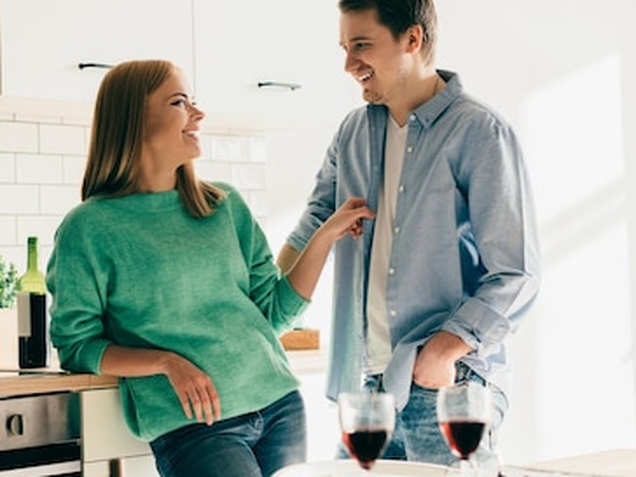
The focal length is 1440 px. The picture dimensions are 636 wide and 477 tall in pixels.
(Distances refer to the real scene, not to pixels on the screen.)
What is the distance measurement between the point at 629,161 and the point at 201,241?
10.2 ft

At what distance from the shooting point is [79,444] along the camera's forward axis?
10.8 ft

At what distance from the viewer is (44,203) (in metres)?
4.06

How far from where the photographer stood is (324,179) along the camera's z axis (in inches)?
133

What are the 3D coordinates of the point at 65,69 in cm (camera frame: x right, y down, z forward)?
(-64, -43, 361)

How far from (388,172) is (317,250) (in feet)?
0.77

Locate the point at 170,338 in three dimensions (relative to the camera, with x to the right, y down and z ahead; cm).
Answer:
(-32, 21, 309)

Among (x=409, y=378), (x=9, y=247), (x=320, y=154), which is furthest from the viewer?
(x=320, y=154)

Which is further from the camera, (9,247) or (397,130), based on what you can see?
(9,247)

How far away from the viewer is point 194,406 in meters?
2.99

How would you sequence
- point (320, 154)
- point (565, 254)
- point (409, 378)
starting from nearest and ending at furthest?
1. point (409, 378)
2. point (320, 154)
3. point (565, 254)

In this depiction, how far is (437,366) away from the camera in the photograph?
293 centimetres

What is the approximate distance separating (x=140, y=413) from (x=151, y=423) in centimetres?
5

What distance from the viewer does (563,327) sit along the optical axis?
5630 mm

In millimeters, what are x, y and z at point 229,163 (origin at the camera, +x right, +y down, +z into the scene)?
(-278, -237, 4535)

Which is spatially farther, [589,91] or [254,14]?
[589,91]

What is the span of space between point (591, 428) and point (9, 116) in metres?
2.83

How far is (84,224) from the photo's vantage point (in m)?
3.06

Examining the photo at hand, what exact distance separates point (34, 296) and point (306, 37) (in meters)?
1.16

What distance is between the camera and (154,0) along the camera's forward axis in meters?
3.81

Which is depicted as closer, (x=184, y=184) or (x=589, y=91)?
(x=184, y=184)

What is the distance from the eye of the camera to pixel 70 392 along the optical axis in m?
3.25

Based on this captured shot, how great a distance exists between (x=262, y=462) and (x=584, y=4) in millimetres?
3189
